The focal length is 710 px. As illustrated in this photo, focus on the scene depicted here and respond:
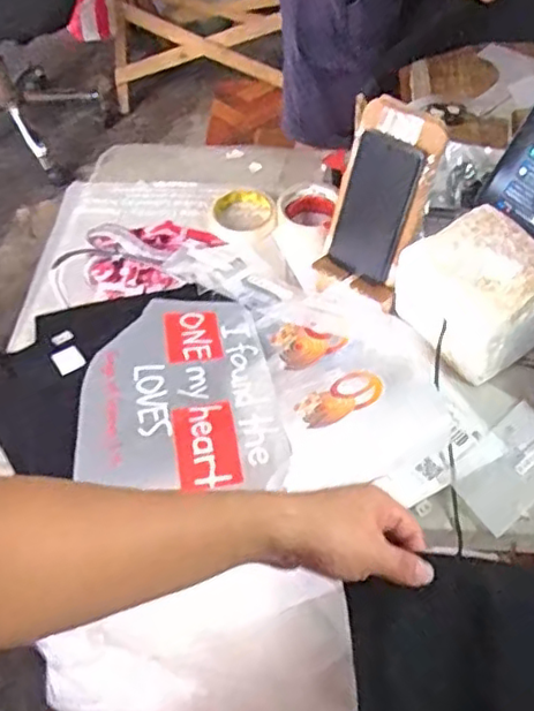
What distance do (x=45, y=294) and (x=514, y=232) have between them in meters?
0.598

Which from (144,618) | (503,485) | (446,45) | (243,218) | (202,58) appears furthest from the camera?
(202,58)

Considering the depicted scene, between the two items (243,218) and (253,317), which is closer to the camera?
(253,317)

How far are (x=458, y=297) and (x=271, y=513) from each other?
0.399m

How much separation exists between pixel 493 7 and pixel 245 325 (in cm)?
90.2

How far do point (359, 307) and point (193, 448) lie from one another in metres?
0.272

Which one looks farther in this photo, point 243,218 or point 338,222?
point 243,218

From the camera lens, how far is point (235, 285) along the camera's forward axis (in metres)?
0.948

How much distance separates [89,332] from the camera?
0.873 metres

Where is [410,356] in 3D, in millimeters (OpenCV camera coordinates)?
(164, 1, 814)

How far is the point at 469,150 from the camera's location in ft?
3.606

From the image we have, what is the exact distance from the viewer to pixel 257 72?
2.759 metres

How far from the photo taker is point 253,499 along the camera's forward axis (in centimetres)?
48.3

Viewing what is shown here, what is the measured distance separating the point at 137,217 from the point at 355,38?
2.201ft

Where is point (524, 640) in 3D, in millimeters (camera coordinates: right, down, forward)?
(179, 197, 504)

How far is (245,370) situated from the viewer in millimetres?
841

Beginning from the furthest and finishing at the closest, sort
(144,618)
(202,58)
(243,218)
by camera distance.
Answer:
1. (202,58)
2. (243,218)
3. (144,618)

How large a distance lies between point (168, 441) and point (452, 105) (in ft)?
2.744

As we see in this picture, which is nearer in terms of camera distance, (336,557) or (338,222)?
(336,557)

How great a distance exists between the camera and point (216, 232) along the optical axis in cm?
100.5

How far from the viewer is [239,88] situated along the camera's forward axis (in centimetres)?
277.4

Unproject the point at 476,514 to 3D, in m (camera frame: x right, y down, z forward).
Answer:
(0.211, 0.159, 0.719)

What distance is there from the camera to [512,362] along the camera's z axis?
2.713ft
